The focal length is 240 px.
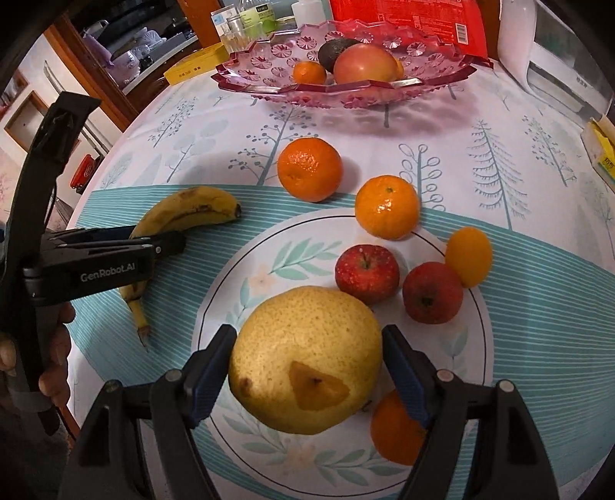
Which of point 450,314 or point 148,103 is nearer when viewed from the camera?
point 450,314

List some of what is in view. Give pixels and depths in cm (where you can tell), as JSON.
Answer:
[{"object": "big yellow pomelo", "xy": [303, 357], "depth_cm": 8.0}, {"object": "small oval orange fruit", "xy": [468, 255], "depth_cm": 10.8}, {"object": "large reddish fruit", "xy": [363, 64]}, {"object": "avocado", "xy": [334, 52]}, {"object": "small mandarin", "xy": [309, 73], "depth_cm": 19.8}]

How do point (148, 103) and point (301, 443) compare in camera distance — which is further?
point (148, 103)

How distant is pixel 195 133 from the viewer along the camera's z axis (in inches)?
9.73

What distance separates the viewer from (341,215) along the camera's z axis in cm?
16.1

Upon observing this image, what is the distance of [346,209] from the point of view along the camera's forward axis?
0.162 metres

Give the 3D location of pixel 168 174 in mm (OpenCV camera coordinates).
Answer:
(-164, -107, 226)

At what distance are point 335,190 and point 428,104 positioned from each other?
0.576 ft

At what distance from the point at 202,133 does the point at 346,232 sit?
0.231 meters

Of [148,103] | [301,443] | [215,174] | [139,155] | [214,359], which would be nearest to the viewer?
[214,359]

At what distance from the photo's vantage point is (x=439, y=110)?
18.4 centimetres

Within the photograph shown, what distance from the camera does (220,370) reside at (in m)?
0.086

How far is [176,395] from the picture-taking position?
2.47 inches

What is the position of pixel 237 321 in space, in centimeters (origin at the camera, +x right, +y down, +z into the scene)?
(-4.7, 3.8, 14.9)

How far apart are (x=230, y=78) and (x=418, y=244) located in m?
0.231

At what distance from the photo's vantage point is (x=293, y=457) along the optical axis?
11.0 cm

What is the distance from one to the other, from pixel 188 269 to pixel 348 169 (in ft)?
0.495

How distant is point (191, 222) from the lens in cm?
17.1
